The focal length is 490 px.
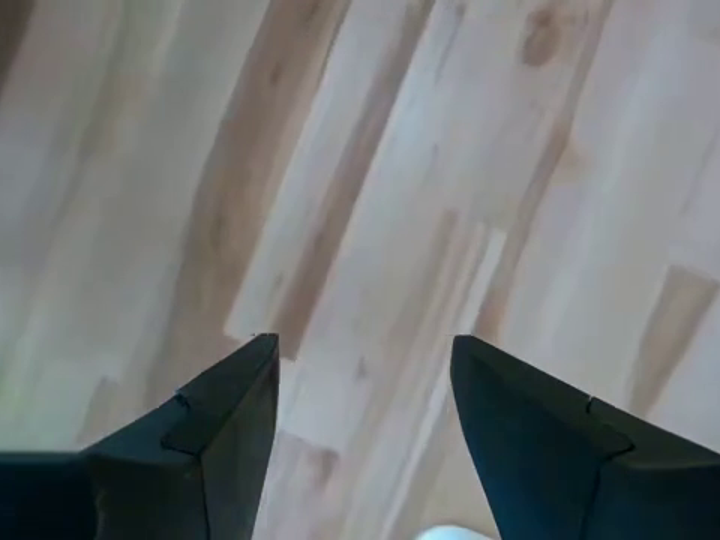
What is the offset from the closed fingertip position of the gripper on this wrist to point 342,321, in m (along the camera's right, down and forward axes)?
(-0.014, 0.010, 0.169)

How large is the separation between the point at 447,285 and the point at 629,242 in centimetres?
10.8

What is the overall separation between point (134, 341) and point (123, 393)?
0.102 ft

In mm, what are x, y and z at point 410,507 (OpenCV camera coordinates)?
(29, 139, 283)

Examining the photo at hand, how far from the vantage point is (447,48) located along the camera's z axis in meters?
0.280

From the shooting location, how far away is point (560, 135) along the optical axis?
285 mm

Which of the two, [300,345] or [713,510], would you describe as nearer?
[713,510]

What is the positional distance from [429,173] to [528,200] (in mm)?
59

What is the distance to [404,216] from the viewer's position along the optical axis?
28.0cm

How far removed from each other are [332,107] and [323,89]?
1.1 centimetres

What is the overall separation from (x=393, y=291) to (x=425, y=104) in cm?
10.8

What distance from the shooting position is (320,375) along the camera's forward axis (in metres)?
0.278

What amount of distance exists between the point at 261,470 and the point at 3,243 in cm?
26.1

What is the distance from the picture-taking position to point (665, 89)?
28.9 cm

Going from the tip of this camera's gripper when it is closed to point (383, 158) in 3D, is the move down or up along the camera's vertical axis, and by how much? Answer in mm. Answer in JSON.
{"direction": "up", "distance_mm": 83}

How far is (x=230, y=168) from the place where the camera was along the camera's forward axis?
0.272 meters

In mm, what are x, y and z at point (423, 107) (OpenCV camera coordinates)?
(36, -92, 279)

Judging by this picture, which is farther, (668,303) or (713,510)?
(668,303)

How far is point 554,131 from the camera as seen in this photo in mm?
285

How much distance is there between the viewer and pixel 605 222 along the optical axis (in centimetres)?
28.7

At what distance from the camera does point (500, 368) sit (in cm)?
8.7

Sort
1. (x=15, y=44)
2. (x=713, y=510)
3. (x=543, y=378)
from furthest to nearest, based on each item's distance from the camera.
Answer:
(x=15, y=44)
(x=543, y=378)
(x=713, y=510)

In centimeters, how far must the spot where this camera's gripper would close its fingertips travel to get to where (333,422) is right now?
18.4

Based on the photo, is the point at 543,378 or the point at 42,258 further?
the point at 42,258

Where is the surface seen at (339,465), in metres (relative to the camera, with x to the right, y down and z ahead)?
(-0.012, 0.114, 0.280)

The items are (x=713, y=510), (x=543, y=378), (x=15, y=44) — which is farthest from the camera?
(x=15, y=44)

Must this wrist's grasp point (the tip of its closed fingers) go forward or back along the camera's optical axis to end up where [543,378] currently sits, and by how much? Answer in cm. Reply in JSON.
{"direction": "back", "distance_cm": 2.6}
